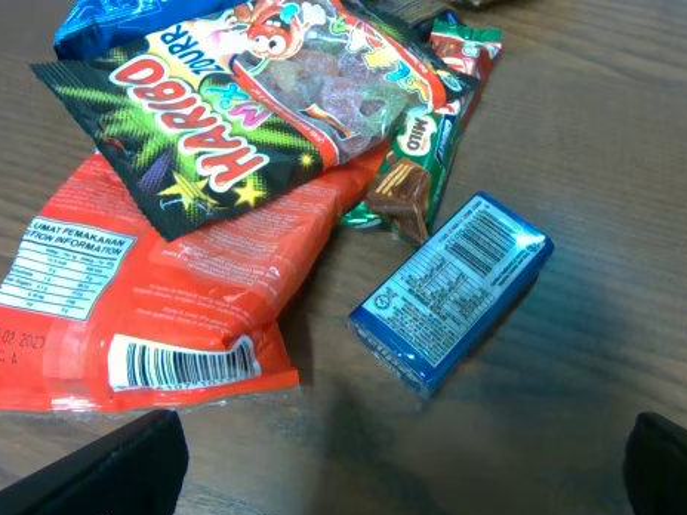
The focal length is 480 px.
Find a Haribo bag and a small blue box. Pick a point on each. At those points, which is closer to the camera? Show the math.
Haribo bag: pixel (242, 101), depth ≈ 20.1 cm
Small blue box: pixel (433, 310), depth ≈ 17.1 cm
Depths: 17.1 < 20.1
Closer: small blue box
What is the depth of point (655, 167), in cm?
23.5
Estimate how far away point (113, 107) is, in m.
0.189
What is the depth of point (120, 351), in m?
0.138
